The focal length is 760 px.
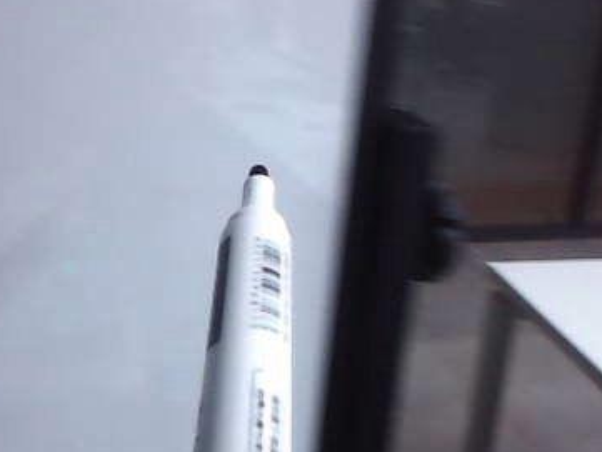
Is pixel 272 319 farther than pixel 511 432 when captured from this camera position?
No

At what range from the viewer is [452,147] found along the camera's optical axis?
2.832 metres

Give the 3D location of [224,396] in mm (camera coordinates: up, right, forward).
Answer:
(-26, -12, 114)

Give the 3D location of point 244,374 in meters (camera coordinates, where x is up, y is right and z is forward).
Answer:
(-0.023, -0.009, 0.117)

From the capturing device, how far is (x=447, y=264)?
35.4 centimetres

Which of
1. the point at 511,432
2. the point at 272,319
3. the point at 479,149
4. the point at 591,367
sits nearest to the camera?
the point at 272,319

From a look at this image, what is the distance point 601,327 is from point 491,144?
1.873 m

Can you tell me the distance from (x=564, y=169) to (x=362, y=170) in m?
2.817

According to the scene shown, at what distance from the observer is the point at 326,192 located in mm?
344

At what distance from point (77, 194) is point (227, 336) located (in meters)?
0.209

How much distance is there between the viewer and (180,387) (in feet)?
1.168

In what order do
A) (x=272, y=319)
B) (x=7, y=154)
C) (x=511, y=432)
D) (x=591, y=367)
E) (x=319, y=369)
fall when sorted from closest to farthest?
(x=272, y=319), (x=7, y=154), (x=319, y=369), (x=591, y=367), (x=511, y=432)

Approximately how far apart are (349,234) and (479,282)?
2614 millimetres

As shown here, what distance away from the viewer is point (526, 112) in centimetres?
285.1

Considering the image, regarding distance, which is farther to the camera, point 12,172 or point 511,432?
point 511,432

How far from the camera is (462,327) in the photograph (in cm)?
252.2

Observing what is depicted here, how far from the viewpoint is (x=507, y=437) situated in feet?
6.491

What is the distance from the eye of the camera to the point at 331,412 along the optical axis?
38.3 cm

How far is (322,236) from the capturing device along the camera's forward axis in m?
0.350

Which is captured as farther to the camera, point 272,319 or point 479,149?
point 479,149

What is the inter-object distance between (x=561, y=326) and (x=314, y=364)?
789 millimetres

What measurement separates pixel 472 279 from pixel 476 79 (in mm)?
742

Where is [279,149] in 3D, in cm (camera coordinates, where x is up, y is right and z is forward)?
(3.3, -0.9, 33.1)
